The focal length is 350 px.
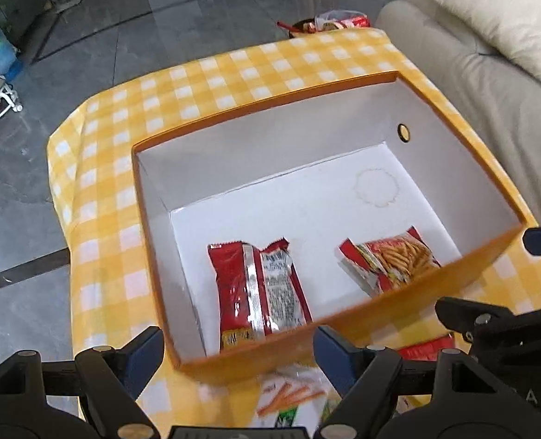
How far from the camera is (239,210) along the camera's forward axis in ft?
1.256

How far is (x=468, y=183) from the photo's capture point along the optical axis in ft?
0.956

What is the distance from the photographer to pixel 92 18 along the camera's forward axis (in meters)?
1.914

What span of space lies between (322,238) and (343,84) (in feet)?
0.524

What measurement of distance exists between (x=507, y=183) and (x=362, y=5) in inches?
65.24

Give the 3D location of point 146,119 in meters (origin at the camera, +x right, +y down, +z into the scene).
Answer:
(-0.186, -0.156, 0.490)

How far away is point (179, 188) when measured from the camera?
36.4 cm

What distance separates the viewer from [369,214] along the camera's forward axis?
368 mm

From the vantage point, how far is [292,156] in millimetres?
388

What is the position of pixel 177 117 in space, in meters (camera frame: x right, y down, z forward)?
(-0.135, -0.153, 0.483)

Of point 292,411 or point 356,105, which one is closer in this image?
point 292,411

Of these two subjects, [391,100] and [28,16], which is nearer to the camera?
[391,100]

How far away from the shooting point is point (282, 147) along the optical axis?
369 mm

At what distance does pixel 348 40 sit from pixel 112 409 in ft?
2.184

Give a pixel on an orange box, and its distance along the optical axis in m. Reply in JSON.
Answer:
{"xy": [371, 306], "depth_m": 0.207}

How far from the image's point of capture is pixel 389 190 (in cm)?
38.3

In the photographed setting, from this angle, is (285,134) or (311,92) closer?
(311,92)

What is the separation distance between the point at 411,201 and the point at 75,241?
404 mm
